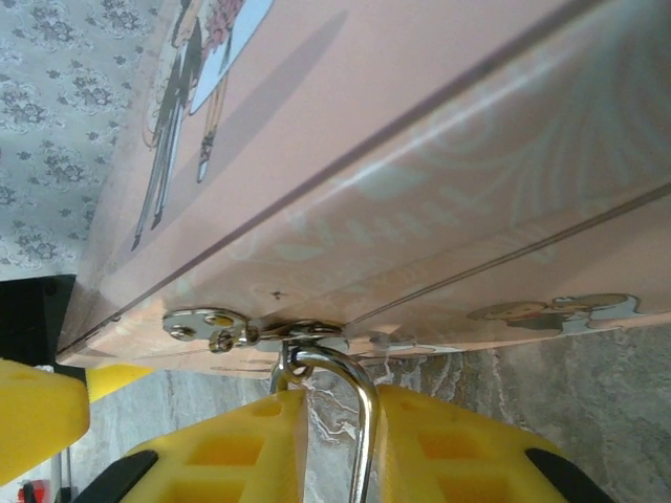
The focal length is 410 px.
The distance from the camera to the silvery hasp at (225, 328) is 79 millimeters.
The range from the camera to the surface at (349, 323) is 83 millimeters.
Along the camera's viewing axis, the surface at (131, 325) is 90 millimeters out.
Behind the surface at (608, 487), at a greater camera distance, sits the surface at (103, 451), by 288 millimeters.
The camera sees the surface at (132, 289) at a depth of 90 millimeters.
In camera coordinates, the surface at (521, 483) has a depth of 56 millimeters.
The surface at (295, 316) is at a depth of 79 millimeters.
